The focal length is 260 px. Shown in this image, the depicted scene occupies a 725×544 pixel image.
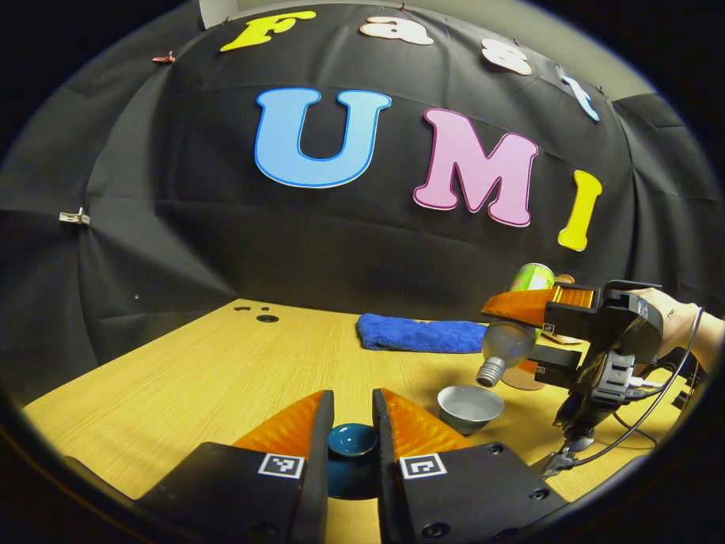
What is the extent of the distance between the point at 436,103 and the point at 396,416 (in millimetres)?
755

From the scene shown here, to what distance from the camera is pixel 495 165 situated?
1.862ft

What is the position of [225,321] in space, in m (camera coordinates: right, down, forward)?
(-0.309, 0.124, 0.502)

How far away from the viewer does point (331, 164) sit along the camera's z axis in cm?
54.8

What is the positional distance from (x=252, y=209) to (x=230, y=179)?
0.355 feet

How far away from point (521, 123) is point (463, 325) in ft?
2.376

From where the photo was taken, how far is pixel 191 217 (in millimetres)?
545

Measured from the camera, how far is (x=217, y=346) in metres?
0.372

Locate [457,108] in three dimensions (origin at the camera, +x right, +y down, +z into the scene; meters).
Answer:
(0.266, -0.512, 0.528)

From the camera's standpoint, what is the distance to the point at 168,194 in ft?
1.672

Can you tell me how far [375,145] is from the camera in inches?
21.61

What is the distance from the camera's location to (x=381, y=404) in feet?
0.378

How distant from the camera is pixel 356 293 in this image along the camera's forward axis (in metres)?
0.677

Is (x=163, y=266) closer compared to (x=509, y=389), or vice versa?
(x=509, y=389)

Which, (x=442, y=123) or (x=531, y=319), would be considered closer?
(x=531, y=319)

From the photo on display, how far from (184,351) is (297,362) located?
0.195m

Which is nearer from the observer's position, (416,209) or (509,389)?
(509,389)

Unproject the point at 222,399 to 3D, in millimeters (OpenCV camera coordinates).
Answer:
(-165, 172, 233)

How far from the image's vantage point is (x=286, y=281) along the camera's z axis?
660 millimetres

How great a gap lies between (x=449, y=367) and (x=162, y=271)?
74.6 centimetres

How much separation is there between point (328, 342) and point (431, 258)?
0.358 meters

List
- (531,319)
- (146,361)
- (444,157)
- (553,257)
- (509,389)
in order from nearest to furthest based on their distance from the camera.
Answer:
(531,319), (146,361), (509,389), (444,157), (553,257)

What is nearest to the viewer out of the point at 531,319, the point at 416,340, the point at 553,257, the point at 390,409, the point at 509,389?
the point at 390,409
